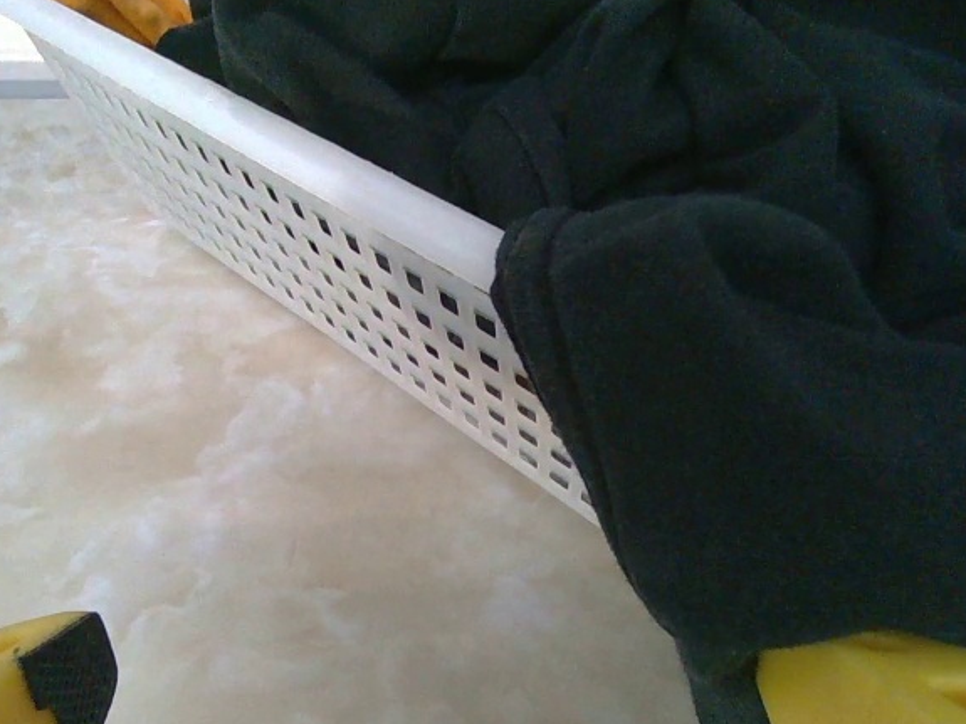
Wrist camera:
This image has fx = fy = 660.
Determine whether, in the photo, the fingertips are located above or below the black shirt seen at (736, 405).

Below.

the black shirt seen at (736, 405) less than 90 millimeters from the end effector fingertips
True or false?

True.

